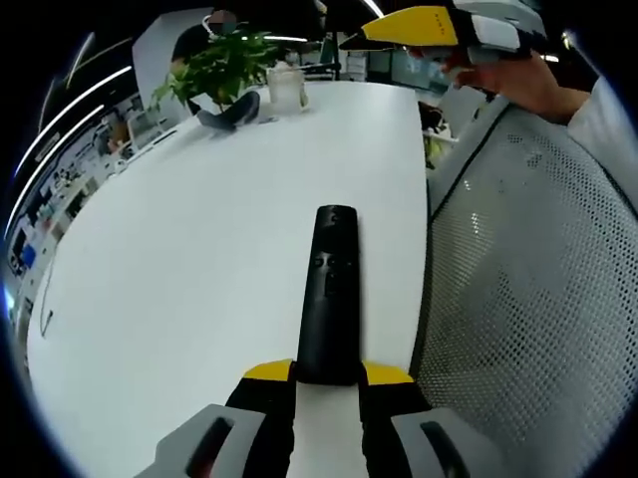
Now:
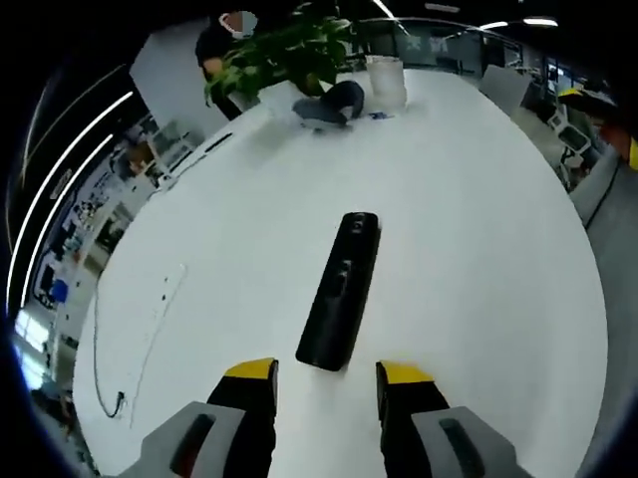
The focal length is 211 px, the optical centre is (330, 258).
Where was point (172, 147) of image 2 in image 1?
[148, 132]
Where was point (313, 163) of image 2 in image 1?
[190, 161]
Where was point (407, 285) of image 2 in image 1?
[169, 237]
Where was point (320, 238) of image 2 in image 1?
[156, 210]
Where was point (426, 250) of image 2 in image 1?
[193, 217]
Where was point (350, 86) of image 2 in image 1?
[252, 96]
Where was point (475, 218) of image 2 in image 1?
[246, 195]
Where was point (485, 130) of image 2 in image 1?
[359, 127]
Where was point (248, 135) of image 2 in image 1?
[185, 134]
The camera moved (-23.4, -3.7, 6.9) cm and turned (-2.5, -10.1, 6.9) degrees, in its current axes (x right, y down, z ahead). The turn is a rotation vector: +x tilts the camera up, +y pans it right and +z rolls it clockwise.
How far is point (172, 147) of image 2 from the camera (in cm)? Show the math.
Match in image 1: (148, 132)
Lens distortion: too large to triangulate
Depth ~ 176.2 cm
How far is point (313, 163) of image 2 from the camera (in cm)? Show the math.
Match in image 1: (190, 161)
Lens distortion: too large to triangulate
Depth ~ 32.0 cm
